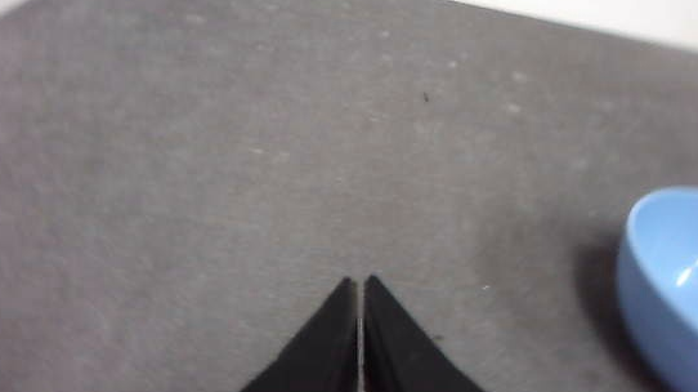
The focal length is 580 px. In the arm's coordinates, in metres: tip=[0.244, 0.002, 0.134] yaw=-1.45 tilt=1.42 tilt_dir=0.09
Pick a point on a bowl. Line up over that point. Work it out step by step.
Bowl: pixel (690, 257)
Where the gripper would land: below the image
Gap right in the image ≈ 0.196 m
Gap up in the image ≈ 0.156 m
Image right, in the arm's axes = (cos(yaw), sin(yaw)) = (cos(-1.45), sin(-1.45)) = (0.121, -0.993)
Image up, in the arm's axes = (-sin(yaw), cos(yaw)) = (0.993, 0.121)
Move = gap right × image right + gap up × image up = 0.196 × (0.121, -0.993) + 0.156 × (0.993, 0.121) = (0.179, -0.176) m
Target = tip + move = (0.244, 0.002) + (0.179, -0.176) = (0.423, -0.174) m
Length of the move = √(0.179² + (-0.176)²) = 0.251 m
Lined up already (within 0.02 m)? 0.251 ≥ 0.02, so no
